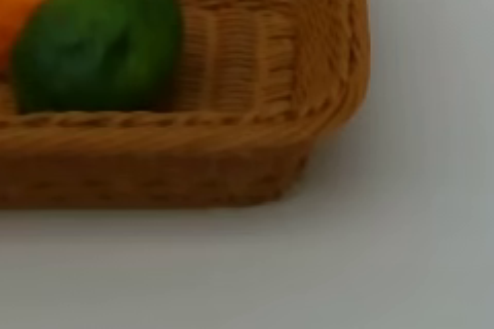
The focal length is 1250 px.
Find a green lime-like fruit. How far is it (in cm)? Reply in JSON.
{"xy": [95, 48], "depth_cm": 52.3}
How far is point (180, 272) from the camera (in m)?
0.528
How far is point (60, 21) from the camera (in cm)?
52.7
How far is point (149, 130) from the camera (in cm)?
49.2
